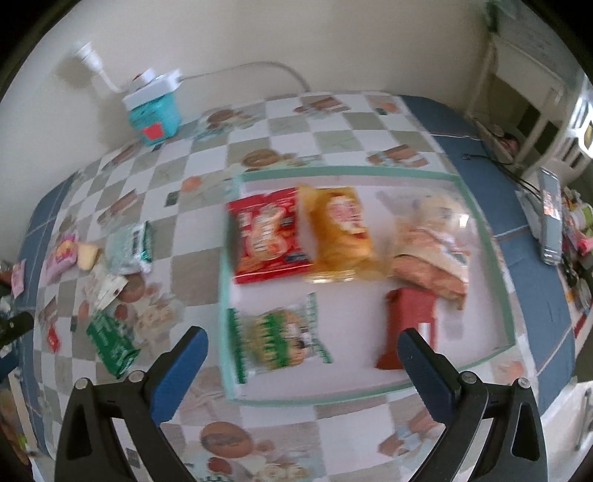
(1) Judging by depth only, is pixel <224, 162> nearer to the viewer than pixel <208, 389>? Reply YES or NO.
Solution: NO
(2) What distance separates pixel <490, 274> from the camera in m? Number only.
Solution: 0.199
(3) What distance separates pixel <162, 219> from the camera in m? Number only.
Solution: 0.252
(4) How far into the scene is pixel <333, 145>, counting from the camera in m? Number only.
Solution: 0.297
